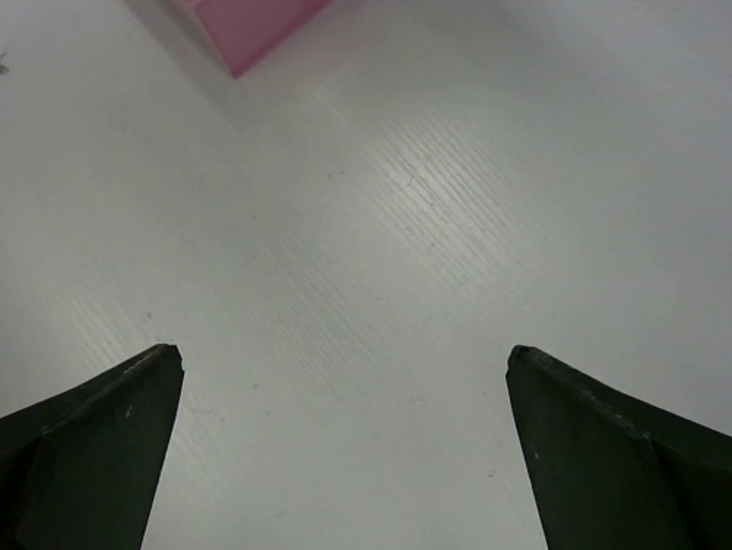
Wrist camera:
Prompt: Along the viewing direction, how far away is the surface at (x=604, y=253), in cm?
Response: 32.9 cm

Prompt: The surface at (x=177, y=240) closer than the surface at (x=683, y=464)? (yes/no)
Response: no

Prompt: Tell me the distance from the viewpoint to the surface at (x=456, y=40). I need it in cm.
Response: 36.4 cm

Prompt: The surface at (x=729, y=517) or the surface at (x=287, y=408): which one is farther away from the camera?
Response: the surface at (x=287, y=408)

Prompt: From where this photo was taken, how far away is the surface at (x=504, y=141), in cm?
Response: 34.8 cm

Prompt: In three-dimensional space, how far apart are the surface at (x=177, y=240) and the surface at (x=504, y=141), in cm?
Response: 20.8 cm

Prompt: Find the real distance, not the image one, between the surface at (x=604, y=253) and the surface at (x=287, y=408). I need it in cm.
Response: 19.9 cm

